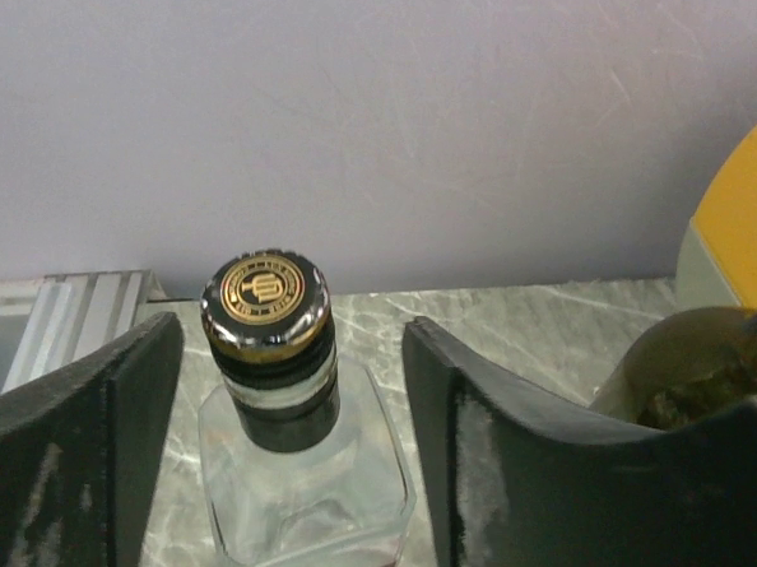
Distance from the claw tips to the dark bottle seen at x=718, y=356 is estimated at 5.5 inches.
